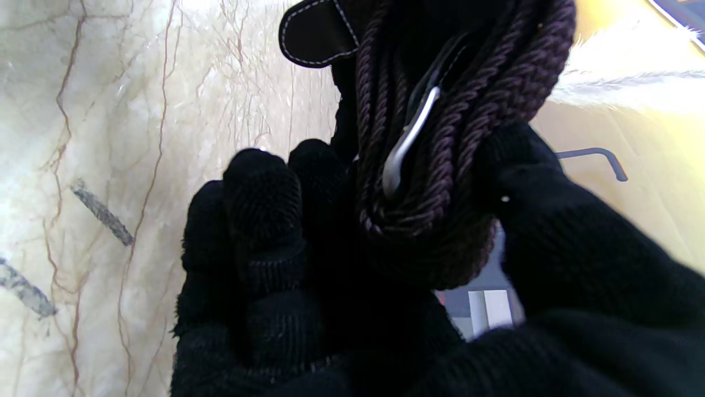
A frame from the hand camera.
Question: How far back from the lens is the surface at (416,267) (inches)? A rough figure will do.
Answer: about 3 in

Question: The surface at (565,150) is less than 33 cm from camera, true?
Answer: no

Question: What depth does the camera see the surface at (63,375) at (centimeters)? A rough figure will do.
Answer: about 16 cm

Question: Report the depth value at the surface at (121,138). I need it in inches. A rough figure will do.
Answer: about 8 in

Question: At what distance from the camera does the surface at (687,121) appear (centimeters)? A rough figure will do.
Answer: about 42 cm

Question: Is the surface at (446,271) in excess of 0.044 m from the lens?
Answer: yes

